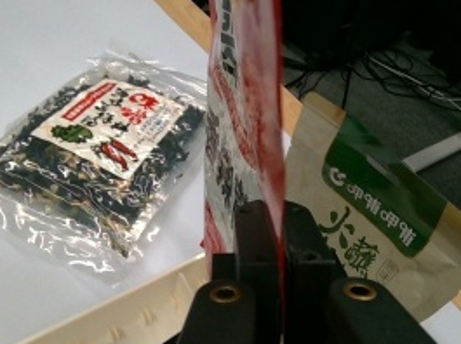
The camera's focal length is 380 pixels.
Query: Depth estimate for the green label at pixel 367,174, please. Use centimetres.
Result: Roughly 20.6 centimetres
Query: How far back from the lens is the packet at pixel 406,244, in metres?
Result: Roughly 0.199 metres
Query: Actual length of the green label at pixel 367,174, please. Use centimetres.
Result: Roughly 7.0 centimetres
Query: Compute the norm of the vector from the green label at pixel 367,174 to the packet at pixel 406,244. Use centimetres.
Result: Roughly 4.2 centimetres
